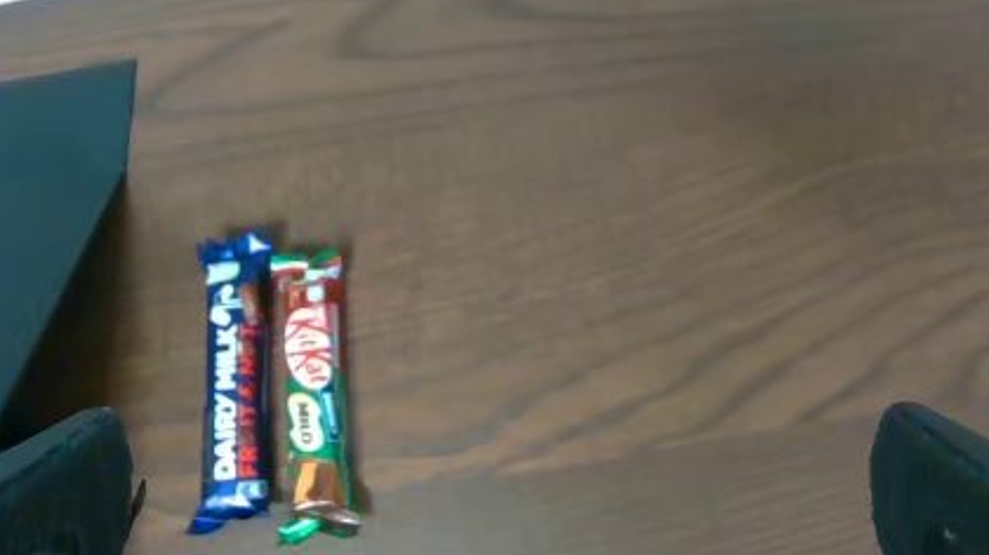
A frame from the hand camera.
**Which side would I find the dark blue packet near 239,259 on relative to my fingers, left or right?**
Left.

**Along the direction of approach, how far does the dark blue packet near 239,259 lie ahead of the tips?**
27.9 cm.

